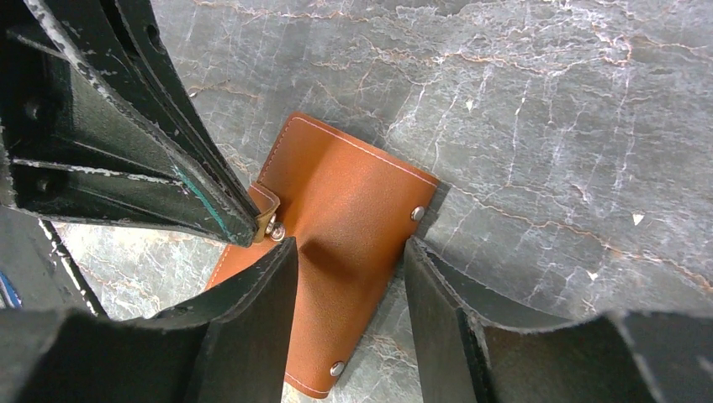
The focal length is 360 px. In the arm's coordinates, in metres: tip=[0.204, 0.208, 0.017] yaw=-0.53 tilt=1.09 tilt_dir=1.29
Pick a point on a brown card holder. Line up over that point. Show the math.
Brown card holder: pixel (345, 193)
Going straight down, the gripper lands at: (352, 243)
Gap right in the image ≈ -0.003 m
Gap up in the image ≈ 0.021 m
Image right, in the arm's axes = (cos(yaw), sin(yaw)) = (cos(-0.53), sin(-0.53)) = (0.863, -0.506)
Image up, in the arm's axes = (-sin(yaw), cos(yaw)) = (0.506, 0.863)
Move = gap right × image right + gap up × image up = -0.003 × (0.863, -0.506) + 0.021 × (0.506, 0.863) = (0.008, 0.020) m
Target = tip + move = (0.204, 0.208) + (0.008, 0.020) = (0.212, 0.228) m
Distance to move = √(0.008² + 0.020²) = 0.022 m
Lined up before the move (within 0.02 m)? 0.022 ≥ 0.02, so no
